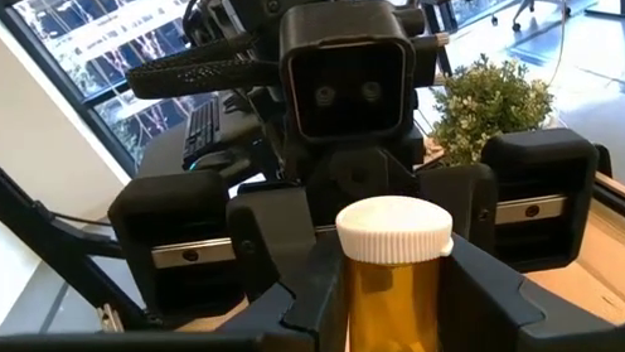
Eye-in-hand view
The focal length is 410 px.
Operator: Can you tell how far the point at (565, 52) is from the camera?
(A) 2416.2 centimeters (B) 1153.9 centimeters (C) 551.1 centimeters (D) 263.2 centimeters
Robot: D
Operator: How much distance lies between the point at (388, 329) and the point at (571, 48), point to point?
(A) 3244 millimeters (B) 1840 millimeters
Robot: A
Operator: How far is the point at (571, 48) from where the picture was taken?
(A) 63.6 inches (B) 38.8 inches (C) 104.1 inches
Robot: C
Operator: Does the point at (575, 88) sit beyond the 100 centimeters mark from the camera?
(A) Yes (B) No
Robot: A
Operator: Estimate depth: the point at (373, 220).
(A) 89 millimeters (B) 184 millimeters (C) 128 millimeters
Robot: A
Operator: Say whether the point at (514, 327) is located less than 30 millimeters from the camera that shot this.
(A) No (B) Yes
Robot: A
